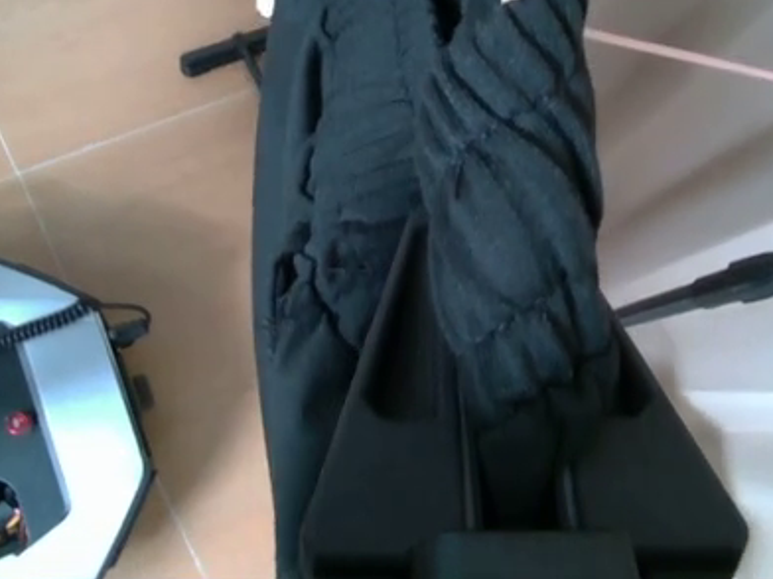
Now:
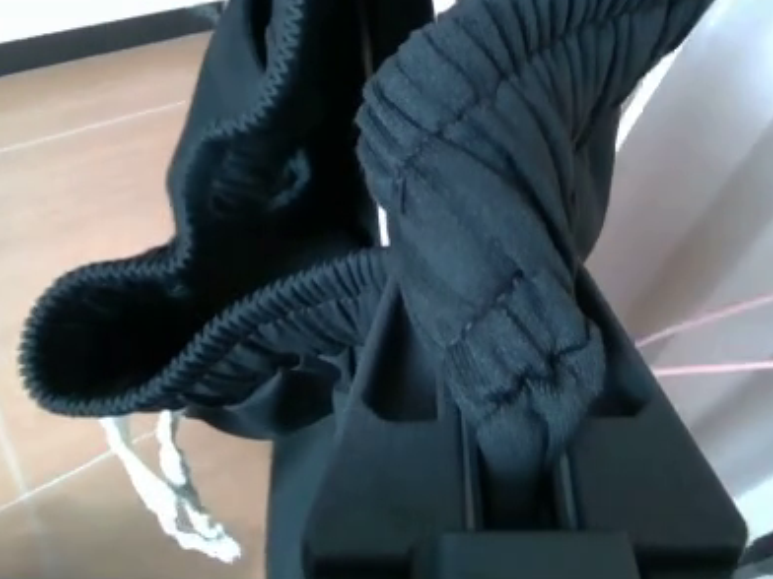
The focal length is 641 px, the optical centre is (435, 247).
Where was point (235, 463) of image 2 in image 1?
[222, 171]
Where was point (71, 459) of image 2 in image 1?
[59, 146]
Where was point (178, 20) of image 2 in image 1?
out of view
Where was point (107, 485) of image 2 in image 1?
[97, 175]
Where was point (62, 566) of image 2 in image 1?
[57, 240]
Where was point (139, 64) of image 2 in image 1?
out of view
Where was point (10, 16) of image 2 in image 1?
out of view
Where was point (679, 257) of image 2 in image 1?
[705, 2]
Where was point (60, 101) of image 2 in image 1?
out of view
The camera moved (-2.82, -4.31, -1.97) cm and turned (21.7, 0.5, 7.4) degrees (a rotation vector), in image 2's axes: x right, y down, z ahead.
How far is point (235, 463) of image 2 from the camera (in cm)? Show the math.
Match in image 1: (222, 171)
Lens distortion: small
Without the rotation = (222, 171) rotated by (-21.7, -0.5, -7.4) degrees = (216, 448)
Parallax in x = 216 - 235 = -19 px
Pixels from centre = 216 - 435 = -219 px
Depth = (focal length × move right - pixels from centre × move ahead) / parallax = (641 × (-2.82) - (-219) × (-1.97)) / (-19) = (-1807.62 - 431.43) / (-19) = -2239.05 / (-19) = 117.8 cm
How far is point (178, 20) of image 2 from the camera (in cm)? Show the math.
Match in image 1: out of view, so can't triangulate
Depth by eye ≈ 179.6 cm
